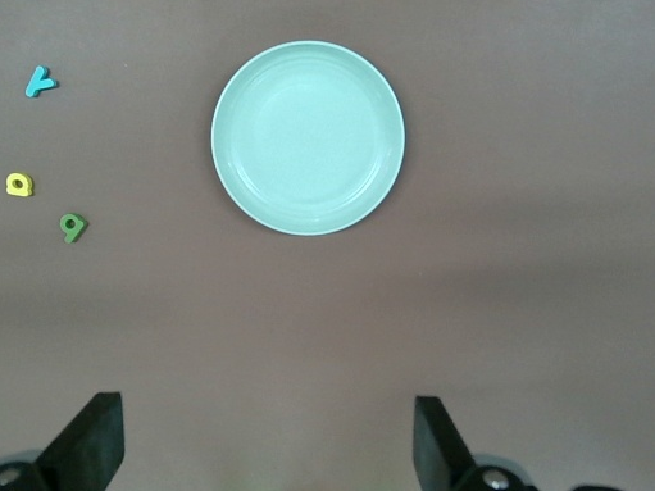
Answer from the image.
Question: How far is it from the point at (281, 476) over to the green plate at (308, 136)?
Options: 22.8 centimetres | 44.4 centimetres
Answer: 44.4 centimetres

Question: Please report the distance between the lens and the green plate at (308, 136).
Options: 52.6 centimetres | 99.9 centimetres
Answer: 52.6 centimetres

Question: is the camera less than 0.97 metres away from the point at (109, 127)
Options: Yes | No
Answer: Yes

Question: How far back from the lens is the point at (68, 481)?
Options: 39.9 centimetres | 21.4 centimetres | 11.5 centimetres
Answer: 11.5 centimetres

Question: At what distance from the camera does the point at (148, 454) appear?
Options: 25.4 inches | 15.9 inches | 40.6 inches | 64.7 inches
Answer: 25.4 inches

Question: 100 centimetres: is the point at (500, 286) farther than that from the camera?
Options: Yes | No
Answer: No

